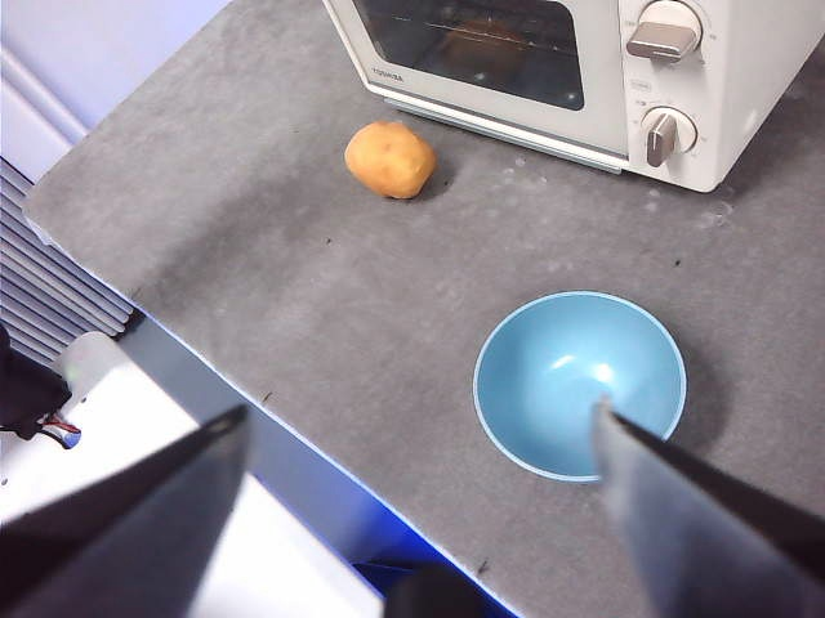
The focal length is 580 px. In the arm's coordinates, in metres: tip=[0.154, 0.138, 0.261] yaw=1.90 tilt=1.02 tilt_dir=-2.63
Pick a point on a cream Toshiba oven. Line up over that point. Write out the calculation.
Cream Toshiba oven: at (542, 58)
Spot straight below the gripper: (540, 605)
Offset right in the picture ≈ 0.050 m
Offset up in the picture ≈ 0.325 m
Picture right, in the arm's axes = (cos(yaw), sin(yaw)) = (cos(1.90), sin(1.90)) = (-0.323, 0.946)
Picture up, in the arm's axes = (-sin(yaw), cos(yaw)) = (-0.946, -0.323)
Move = offset right × picture right + offset up × picture up = 0.050 × (-0.323, 0.946) + 0.325 × (-0.946, -0.323) = (-0.324, -0.058) m
Target = tip + move = (0.154, 0.138) + (-0.324, -0.058) = (-0.170, 0.080) m
Length of the move = √((-0.324)² + (-0.058)²) = 0.329 m
Lined up before the move (within 0.02 m)? 0.329 ≥ 0.02, so no
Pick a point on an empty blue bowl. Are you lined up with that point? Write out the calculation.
Empty blue bowl: at (580, 381)
Spot straight below the gripper: (540, 605)
Offset right in the picture ≈ 0.044 m
Offset up in the picture ≈ 0.134 m
Picture right, in the arm's axes = (cos(yaw), sin(yaw)) = (cos(1.90), sin(1.90)) = (-0.323, 0.946)
Picture up, in the arm's axes = (-sin(yaw), cos(yaw)) = (-0.946, -0.323)
Move = offset right × picture right + offset up × picture up = 0.044 × (-0.323, 0.946) + 0.134 × (-0.946, -0.323) = (-0.141, -0.002) m
Target = tip + move = (0.154, 0.138) + (-0.141, -0.002) = (0.013, 0.136) m
Length of the move = √((-0.141)² + (-0.002)²) = 0.141 m
Lined up (within 0.02 m)? 0.141 ≥ 0.02, so no
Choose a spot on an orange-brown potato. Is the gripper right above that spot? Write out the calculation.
Orange-brown potato: at (389, 157)
Spot straight below the gripper: (540, 605)
Offset right in the picture ≈ -0.084 m
Offset up in the picture ≈ 0.337 m
Picture right, in the arm's axes = (cos(yaw), sin(yaw)) = (cos(1.90), sin(1.90)) = (-0.323, 0.946)
Picture up, in the arm's axes = (-sin(yaw), cos(yaw)) = (-0.946, -0.323)
Move = offset right × picture right + offset up × picture up = -0.084 × (-0.323, 0.946) + 0.337 × (-0.946, -0.323) = (-0.292, -0.188) m
Target = tip + move = (0.154, 0.138) + (-0.292, -0.188) = (-0.138, -0.050) m
Length of the move = √((-0.292)² + (-0.188)²) = 0.347 m
Lined up (within 0.02 m)? 0.347 ≥ 0.02, so no
